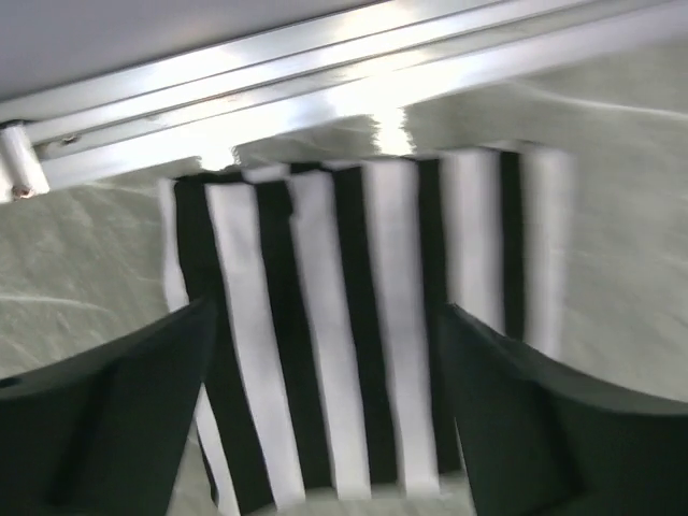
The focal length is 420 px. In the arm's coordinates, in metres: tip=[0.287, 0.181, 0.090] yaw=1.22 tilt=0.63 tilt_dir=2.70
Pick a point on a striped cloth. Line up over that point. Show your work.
Striped cloth: at (328, 262)
Going straight down, the gripper lands at: (322, 257)
Offset right in the picture ≈ 0.002 m
Offset up in the picture ≈ -0.003 m
Picture right, in the arm's axes = (cos(yaw), sin(yaw)) = (cos(1.22), sin(1.22)) = (0.344, 0.939)
Picture up, in the arm's axes = (-sin(yaw), cos(yaw)) = (-0.939, 0.344)
Move = offset right × picture right + offset up × picture up = 0.002 × (0.344, 0.939) + (-0.003) × (-0.939, 0.344) = (0.004, 0.001) m
Target = tip + move = (0.287, 0.181) + (0.004, 0.001) = (0.291, 0.182) m
Distance to move = √(0.004² + 0.001²) = 0.004 m
Lined up before moving (within 0.02 m)? 0.004 < 0.02, so yes
